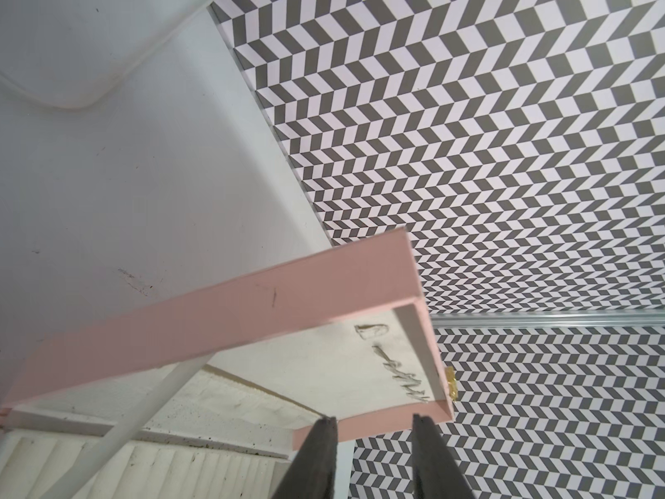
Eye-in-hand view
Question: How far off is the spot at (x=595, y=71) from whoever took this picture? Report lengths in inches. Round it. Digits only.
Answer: 13

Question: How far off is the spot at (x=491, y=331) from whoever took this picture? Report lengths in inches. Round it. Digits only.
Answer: 30

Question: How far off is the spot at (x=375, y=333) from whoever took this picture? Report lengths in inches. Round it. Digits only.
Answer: 5

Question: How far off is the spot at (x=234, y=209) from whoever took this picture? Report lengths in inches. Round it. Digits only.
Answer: 15

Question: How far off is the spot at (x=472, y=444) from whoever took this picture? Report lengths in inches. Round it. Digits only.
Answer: 25

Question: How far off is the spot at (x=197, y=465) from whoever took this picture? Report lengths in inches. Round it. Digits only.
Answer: 9

